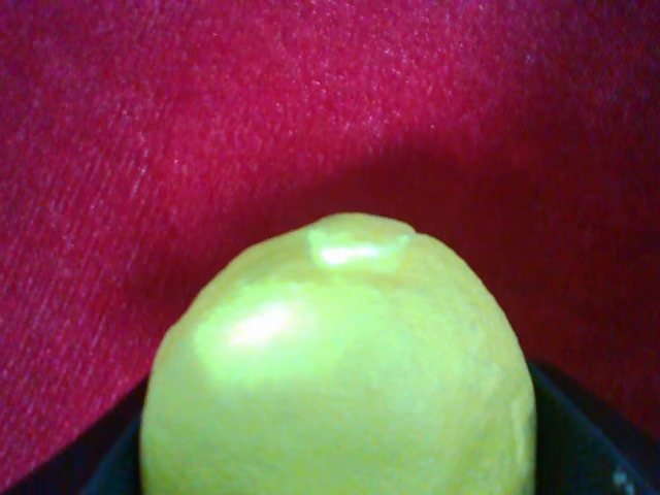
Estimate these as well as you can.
Say whether the lemon @ [340, 362] is located less than 3 centimeters from the camera that shot this. Answer yes or no.
=> no
At what distance from the camera does the spot at pixel [200, 417] appear?
=> 7.7 centimeters
Guess how far the spot at pixel [92, 288] is from the lens.
=> 13.6 centimeters
How far away does the spot at pixel [366, 352] sit from the point where this was shot?
=> 7.7 centimeters
Camera distance of the spot at pixel [601, 155]?
=> 12.4 centimeters
What's the camera's distance to the spot at pixel [434, 389]?
=> 7.8 centimeters
